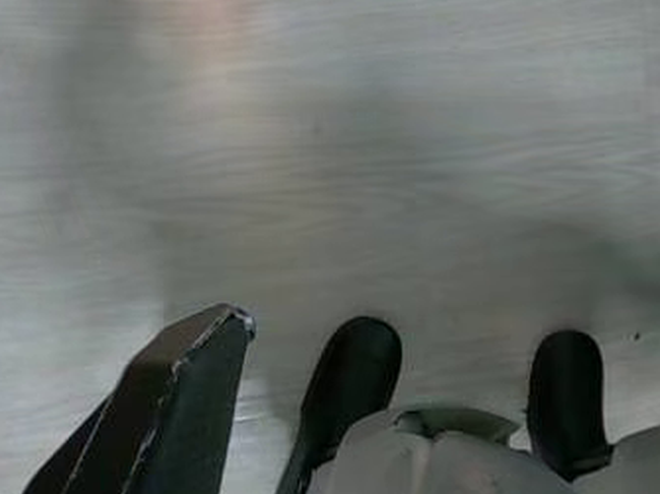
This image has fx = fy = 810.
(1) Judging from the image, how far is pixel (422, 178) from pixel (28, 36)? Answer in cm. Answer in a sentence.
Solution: As the crow flies, pixel (422, 178) to pixel (28, 36) is 32.4 centimetres.
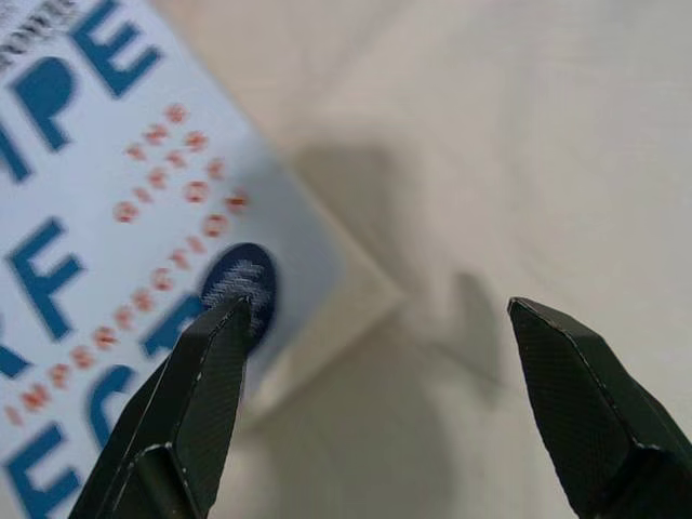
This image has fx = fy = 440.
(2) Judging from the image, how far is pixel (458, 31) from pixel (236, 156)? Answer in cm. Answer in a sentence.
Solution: As the crow flies, pixel (458, 31) to pixel (236, 156) is 9.8 centimetres.
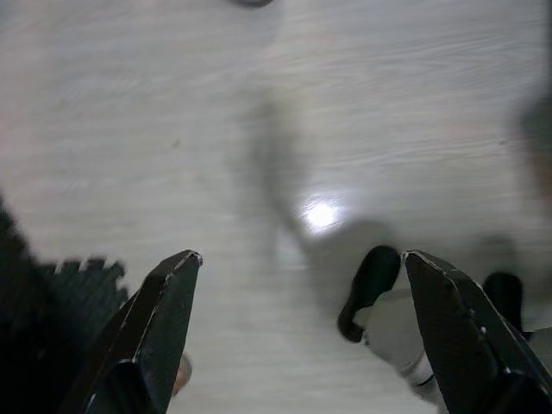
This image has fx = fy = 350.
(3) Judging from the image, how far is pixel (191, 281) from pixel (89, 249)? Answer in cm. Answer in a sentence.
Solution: As the crow flies, pixel (191, 281) to pixel (89, 249) is 71.2 centimetres.
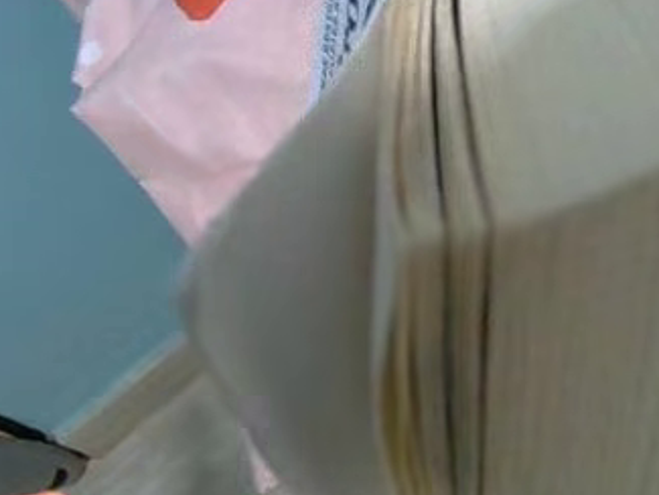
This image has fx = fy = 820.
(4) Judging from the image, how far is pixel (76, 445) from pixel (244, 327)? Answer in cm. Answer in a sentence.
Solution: As the crow flies, pixel (76, 445) to pixel (244, 327) is 109.1 centimetres.
